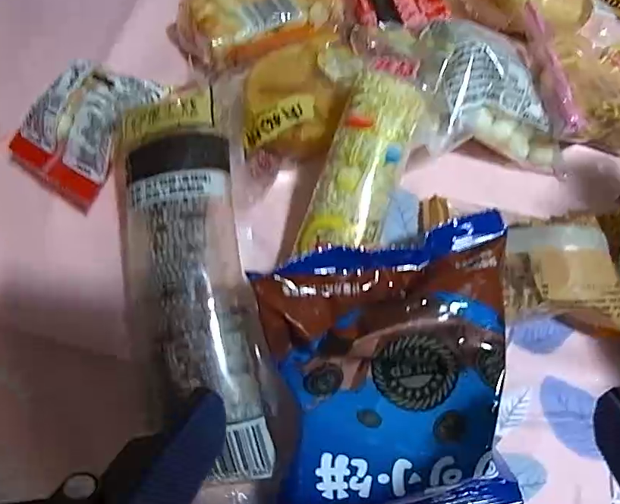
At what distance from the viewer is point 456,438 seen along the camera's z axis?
0.436 feet

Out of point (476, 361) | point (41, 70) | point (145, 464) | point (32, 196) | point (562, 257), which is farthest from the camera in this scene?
point (41, 70)

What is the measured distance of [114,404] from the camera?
17.3 centimetres

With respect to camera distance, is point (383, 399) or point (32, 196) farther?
point (32, 196)

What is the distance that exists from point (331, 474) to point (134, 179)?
0.406 feet

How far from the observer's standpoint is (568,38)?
200 millimetres

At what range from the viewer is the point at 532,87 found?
19.0cm

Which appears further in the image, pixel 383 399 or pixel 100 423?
pixel 100 423

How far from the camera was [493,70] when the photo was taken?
0.597 ft

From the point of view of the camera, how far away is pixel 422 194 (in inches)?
8.12

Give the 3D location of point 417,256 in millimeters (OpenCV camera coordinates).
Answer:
(34, 1, 147)

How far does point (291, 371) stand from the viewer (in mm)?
147

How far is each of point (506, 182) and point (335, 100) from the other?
0.300 ft

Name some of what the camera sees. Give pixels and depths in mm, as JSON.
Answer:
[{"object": "blue cookie bag", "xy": [401, 376], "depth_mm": 140}]

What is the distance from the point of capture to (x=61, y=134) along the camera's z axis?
0.190m

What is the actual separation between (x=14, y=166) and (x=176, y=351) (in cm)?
14.9

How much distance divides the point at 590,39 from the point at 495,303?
0.589 feet

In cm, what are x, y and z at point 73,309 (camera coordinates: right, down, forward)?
(-10.5, 2.4, 18.6)
